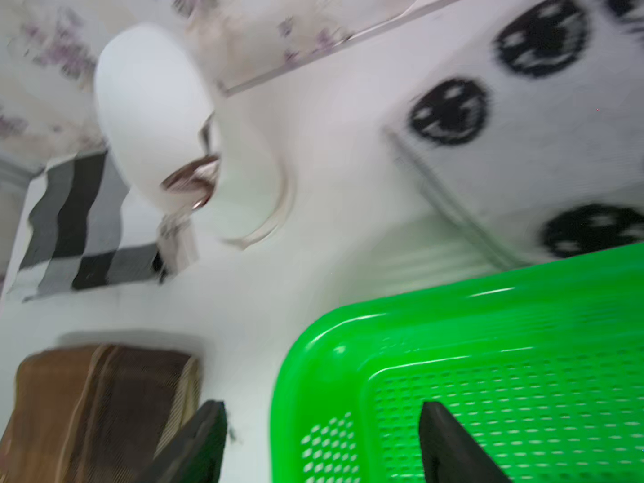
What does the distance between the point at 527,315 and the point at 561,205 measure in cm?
7.7

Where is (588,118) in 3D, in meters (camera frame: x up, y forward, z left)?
(0.082, 0.223, -0.192)

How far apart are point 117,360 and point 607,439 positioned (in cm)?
44.8

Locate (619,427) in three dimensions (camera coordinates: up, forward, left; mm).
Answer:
(-117, 204, -199)

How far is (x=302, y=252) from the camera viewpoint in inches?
12.87

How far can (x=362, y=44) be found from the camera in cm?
38.2

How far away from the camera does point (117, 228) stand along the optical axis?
16.42 inches

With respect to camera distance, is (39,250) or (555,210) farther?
(39,250)

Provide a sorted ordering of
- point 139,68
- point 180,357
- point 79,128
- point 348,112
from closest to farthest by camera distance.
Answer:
point 139,68 → point 180,357 → point 348,112 → point 79,128

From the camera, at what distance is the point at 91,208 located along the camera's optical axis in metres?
0.449

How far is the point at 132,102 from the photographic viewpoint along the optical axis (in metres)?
0.263

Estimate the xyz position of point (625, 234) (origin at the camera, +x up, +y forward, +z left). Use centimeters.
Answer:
(0.4, 19.5, -19.2)

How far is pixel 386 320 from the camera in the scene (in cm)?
20.0

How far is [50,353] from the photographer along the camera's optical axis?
37.9 centimetres

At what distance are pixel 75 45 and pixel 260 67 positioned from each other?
9.76 inches

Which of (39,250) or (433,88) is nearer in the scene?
(433,88)

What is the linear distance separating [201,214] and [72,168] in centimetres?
41.2

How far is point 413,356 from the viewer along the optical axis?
0.253 m

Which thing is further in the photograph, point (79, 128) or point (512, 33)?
point (79, 128)

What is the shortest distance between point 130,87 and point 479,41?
11.87 inches

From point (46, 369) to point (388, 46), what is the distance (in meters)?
0.562

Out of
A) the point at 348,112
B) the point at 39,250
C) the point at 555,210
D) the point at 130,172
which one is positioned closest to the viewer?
the point at 555,210

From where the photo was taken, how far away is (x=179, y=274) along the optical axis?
14.90 inches
